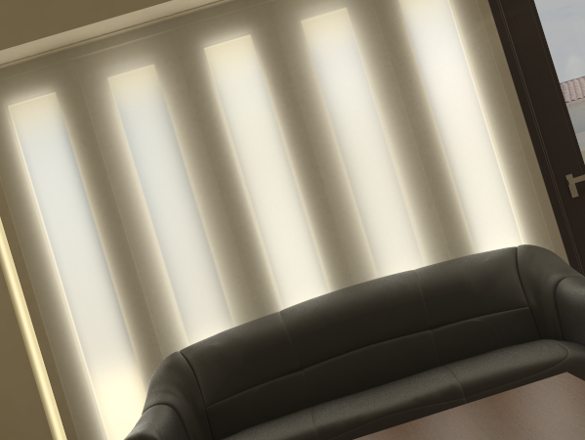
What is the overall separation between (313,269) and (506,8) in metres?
1.81

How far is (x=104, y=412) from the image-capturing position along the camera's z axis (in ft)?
15.5

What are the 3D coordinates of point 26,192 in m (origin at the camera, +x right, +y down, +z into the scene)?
(-1.43, -0.15, 4.76)

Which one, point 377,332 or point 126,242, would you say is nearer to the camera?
point 377,332

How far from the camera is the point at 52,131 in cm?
476

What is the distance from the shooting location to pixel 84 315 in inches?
187

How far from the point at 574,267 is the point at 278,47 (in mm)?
2030

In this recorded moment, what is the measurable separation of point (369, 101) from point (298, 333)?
1.35 metres

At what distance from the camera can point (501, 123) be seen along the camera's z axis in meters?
4.72

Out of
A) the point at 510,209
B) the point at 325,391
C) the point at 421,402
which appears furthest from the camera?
the point at 510,209

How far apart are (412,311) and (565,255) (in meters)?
1.03

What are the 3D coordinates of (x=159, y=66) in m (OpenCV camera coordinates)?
(-0.72, -0.84, 4.76)

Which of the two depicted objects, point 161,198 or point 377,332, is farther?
point 161,198

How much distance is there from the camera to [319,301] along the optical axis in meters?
4.43

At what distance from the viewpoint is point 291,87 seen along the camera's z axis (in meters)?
4.75

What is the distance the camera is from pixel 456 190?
4.72 m

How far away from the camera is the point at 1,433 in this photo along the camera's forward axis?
4.75 metres

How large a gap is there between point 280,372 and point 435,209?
1241 mm

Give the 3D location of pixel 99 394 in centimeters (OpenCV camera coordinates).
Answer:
(-104, 94, 473)

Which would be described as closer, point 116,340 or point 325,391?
point 325,391

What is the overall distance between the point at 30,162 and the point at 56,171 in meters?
0.14

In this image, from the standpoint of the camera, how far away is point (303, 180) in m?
4.73

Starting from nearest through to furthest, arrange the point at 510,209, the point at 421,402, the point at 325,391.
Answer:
the point at 421,402, the point at 325,391, the point at 510,209
